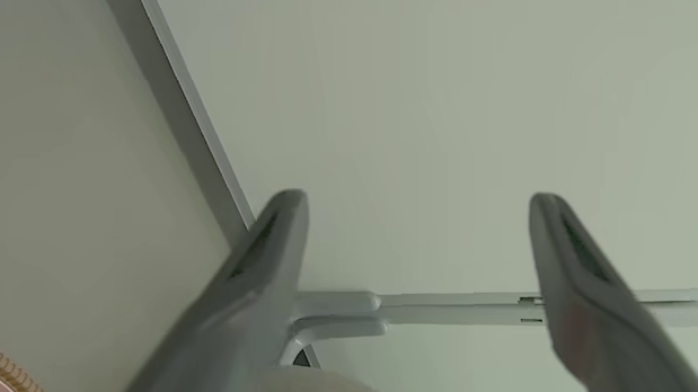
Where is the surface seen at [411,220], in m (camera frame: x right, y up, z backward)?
(0.093, -0.036, -0.821)

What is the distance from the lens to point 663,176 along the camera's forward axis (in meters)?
0.69

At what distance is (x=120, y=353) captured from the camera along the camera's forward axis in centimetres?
66.5

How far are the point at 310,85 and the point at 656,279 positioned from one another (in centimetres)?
57.5

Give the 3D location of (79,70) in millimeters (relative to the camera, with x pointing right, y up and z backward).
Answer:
(-298, 140, -648)

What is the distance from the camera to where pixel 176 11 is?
711 millimetres

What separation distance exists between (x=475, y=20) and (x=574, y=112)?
169mm

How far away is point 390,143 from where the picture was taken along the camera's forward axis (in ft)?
2.47

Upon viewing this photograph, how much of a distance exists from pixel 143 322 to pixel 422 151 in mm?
420

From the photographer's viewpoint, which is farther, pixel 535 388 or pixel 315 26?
pixel 535 388

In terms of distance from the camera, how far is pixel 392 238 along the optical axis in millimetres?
845

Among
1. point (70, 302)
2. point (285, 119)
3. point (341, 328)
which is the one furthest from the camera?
point (341, 328)

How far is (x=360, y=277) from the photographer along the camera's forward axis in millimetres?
907

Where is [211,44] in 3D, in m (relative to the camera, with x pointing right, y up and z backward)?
(-0.172, 0.191, -0.727)

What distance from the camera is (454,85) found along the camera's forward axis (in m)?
0.68

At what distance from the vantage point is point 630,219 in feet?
2.40

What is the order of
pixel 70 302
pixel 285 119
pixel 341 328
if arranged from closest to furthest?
pixel 70 302 < pixel 285 119 < pixel 341 328

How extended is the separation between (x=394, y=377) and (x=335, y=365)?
0.11m

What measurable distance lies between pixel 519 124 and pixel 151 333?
0.54m

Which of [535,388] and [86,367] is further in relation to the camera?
[535,388]

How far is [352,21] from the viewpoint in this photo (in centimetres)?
66.7

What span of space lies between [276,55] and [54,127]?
0.867 ft
